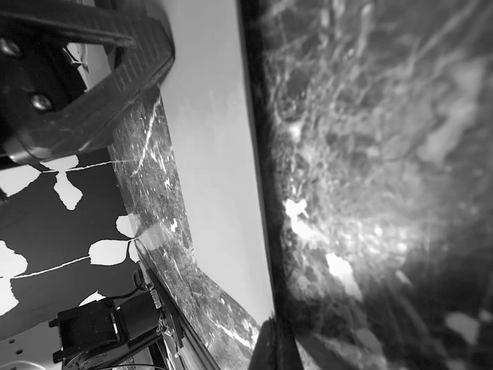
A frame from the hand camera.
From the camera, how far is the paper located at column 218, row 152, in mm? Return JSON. {"result_mm": 94}
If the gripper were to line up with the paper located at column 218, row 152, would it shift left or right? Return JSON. {"result": "left"}
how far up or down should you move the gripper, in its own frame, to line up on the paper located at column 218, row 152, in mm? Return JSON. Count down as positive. {"down_mm": -63}
